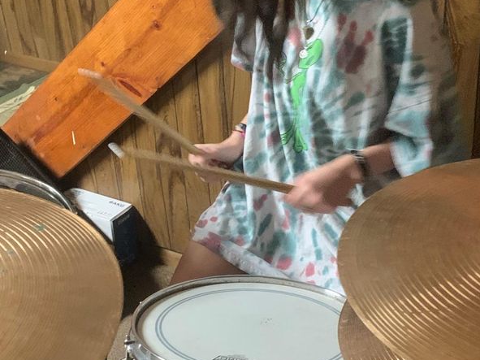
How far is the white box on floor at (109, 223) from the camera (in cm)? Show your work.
Edges: (73, 188), (132, 262)
Actual size: about 26.6 cm
Apparent size = sqrt((132 - 73)^2 + (262 - 188)^2) = 95 px
Focal length: about 650 px
Distance = focal length * actual size / apparent size = 650 * 26.6 / 95 = 182.0 cm
